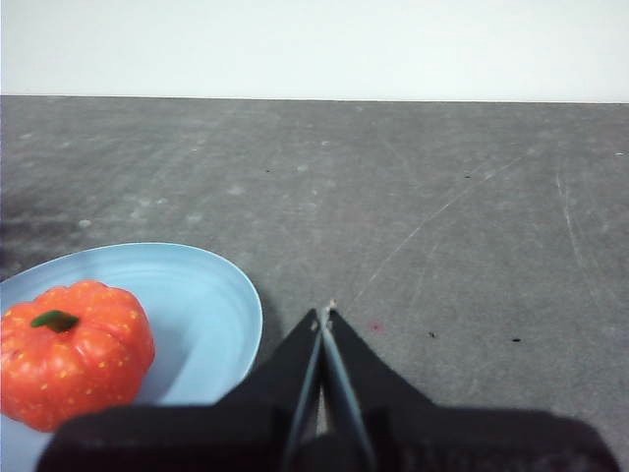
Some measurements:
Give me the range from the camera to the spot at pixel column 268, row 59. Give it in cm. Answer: In this image, the depth of the spot at pixel column 268, row 59 is roughly 73.2 cm.
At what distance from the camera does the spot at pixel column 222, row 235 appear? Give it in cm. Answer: In camera coordinates, the spot at pixel column 222, row 235 has a depth of 40.0 cm.
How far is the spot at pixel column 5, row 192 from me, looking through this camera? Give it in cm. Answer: Relative to the camera, the spot at pixel column 5, row 192 sits at a depth of 47.7 cm.
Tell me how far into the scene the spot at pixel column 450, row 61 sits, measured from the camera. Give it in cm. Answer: The depth of the spot at pixel column 450, row 61 is 69.8 cm.
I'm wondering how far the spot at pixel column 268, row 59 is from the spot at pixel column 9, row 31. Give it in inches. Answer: A straight line from the spot at pixel column 9, row 31 to the spot at pixel column 268, row 59 would be 17.9 in long.
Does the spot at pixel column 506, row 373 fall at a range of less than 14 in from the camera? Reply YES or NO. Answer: YES
